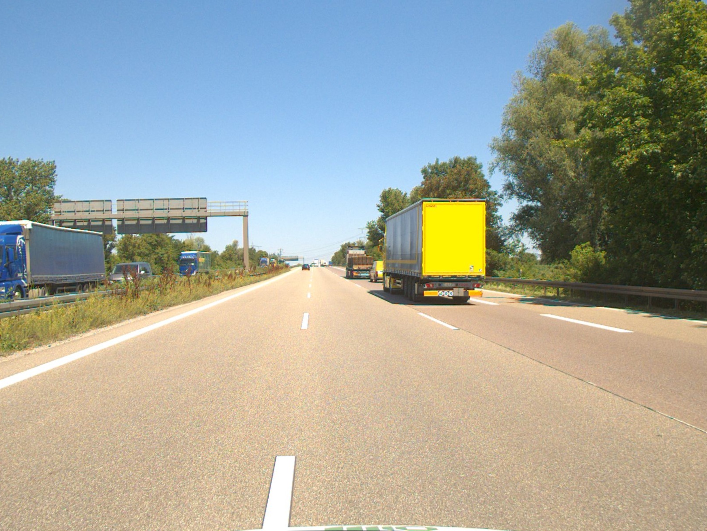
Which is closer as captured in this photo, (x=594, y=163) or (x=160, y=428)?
(x=160, y=428)

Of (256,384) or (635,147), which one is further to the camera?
(635,147)

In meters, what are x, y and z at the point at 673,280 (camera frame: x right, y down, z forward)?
(11.77, 0.54, 26.44)

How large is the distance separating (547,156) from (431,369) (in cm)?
5267

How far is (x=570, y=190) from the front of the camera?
6135 cm

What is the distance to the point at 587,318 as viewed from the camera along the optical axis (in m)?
20.9

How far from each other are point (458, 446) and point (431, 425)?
80cm

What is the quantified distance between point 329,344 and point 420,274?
1526 centimetres

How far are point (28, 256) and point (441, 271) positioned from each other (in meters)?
21.9

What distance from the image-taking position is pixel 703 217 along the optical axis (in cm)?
2529

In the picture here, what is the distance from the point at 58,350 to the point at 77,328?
431 centimetres

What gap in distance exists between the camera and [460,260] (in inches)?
1079

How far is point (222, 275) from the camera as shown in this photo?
46844 mm

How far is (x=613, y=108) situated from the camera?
26.8m

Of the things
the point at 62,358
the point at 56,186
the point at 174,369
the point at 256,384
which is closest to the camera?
the point at 256,384

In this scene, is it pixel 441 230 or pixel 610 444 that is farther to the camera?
pixel 441 230

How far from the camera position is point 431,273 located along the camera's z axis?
27.5 meters

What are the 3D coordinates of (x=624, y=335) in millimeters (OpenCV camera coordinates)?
(5996, 1481, 15875)

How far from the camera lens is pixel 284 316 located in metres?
21.9

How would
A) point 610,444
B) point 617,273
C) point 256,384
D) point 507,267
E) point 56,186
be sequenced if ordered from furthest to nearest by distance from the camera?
point 56,186 → point 507,267 → point 617,273 → point 256,384 → point 610,444

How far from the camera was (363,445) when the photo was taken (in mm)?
6204

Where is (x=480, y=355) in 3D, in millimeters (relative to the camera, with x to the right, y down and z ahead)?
(2197, 1486, 12389)

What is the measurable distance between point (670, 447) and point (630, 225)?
997 inches
